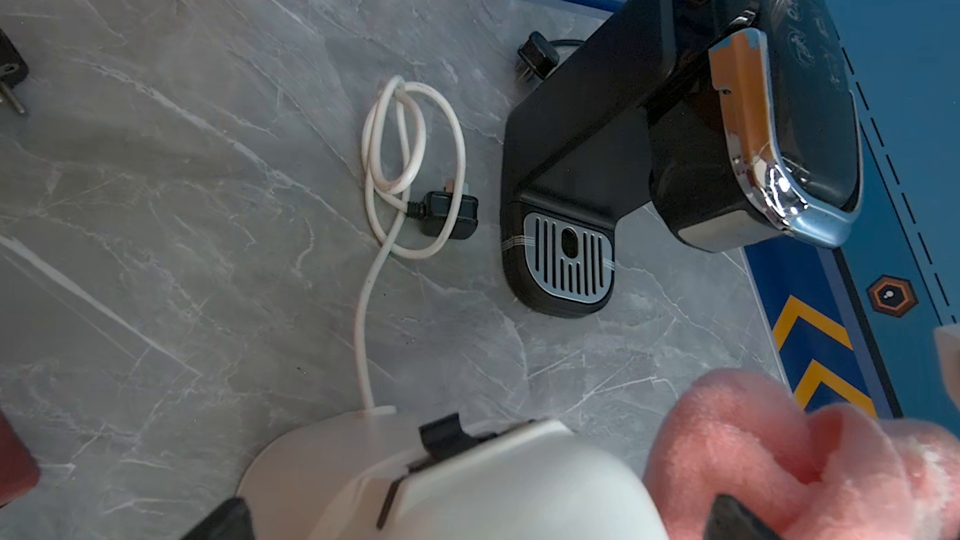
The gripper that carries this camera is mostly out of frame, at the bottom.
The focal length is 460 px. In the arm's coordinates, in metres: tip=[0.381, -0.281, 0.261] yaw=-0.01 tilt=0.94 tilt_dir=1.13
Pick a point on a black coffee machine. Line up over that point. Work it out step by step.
Black coffee machine: at (680, 138)
Where the gripper would land: (455, 514)
Gap right in the picture ~ 0.176 m
Gap up in the picture ~ 0.180 m
Picture right, in the arm's axes = (cos(yaw), sin(yaw)) = (cos(-0.01), sin(-0.01)) = (1.000, -0.010)
Picture up, in the arm's axes = (-sin(yaw), cos(yaw)) = (0.010, 1.000)
Move = gap right * picture right + gap up * picture up = 0.176 * (1.000, -0.010) + 0.180 * (0.010, 1.000) = (0.178, 0.178) m
Target = tip + move = (0.381, -0.281) + (0.178, 0.178) = (0.559, -0.103) m
Length of the move = sqrt(0.178**2 + 0.178**2) = 0.252 m
Lined up to begin with (within 0.02 m)? 0.252 >= 0.02, so no
